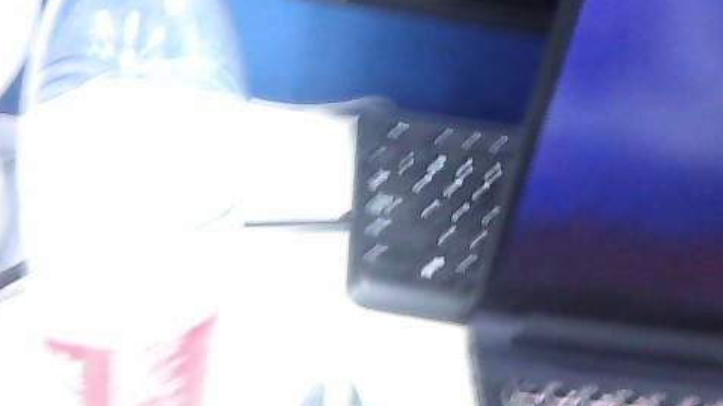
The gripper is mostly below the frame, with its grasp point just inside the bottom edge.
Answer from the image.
How much does the wrist need to advance for the fingertips to be even with the separate black keyboard at pixel (426, 204), in mm? Reply in plain English.
Still 260 mm.
left or right to line up w/ the separate black keyboard at pixel (426, 204)? Reply in plain English.
The answer is right.
